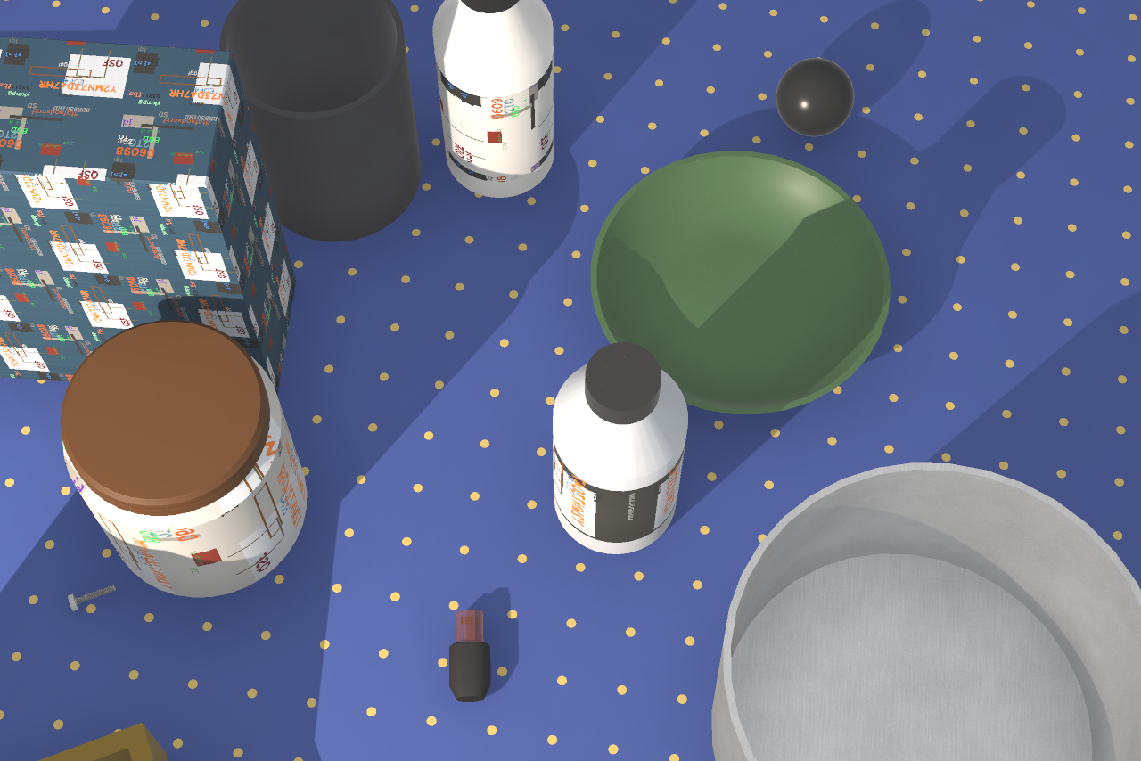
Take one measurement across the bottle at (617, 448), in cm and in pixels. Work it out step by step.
Real span ≈ 5.4 cm
Edge pixels: (553, 448), (684, 448)
Span in pixels = 684 - 553 = 131 px
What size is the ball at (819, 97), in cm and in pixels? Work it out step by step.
Real span ≈ 3.7 cm
Edge pixels: (775, 97), (853, 97)
Span in pixels = 853 - 775 = 78 px
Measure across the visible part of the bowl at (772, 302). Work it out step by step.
Real span ≈ 13.9 cm
Edge pixels: (629, 189), (857, 369)
Span in pixels = sqrt((857 - 629)^2 + (369 - 189)^2) = 290 px
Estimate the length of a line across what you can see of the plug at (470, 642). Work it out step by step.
Real span ≈ 4.0 cm
Edge pixels: (470, 609), (470, 701)
Span in pixels = 701 - 609 = 92 px
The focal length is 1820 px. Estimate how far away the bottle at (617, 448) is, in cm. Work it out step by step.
Depth = focal length * real span / span in pixels = 1820 * 5.4 / 131 = 75.0 cm
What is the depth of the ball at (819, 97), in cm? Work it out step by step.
Depth = focal length * real span / span in pixels = 1820 * 3.7 / 78 = 86.3 cm
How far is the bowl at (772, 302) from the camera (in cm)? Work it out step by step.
Depth = focal length * real span / span in pixels = 1820 * 13.9 / 290 = 87.2 cm
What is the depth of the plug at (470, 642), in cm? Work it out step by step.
Depth = focal length * real span / span in pixels = 1820 * 4.0 / 92 = 79.1 cm
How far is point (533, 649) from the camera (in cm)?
79.8
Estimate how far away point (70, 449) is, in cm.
72.0
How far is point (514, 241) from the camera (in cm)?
88.6
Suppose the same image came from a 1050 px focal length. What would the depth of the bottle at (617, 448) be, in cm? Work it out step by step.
Depth = focal length * real span / span in pixels = 1050 * 5.4 / 131 = 43.3 cm
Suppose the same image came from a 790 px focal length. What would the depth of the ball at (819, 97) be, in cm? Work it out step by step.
Depth = focal length * real span / span in pixels = 790 * 3.7 / 78 = 37.5 cm
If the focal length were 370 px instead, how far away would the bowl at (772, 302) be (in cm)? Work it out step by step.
Depth = focal length * real span / span in pixels = 370 * 13.9 / 290 = 17.7 cm
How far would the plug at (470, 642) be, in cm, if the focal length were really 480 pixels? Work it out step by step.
Depth = focal length * real span / span in pixels = 480 * 4.0 / 92 = 20.9 cm
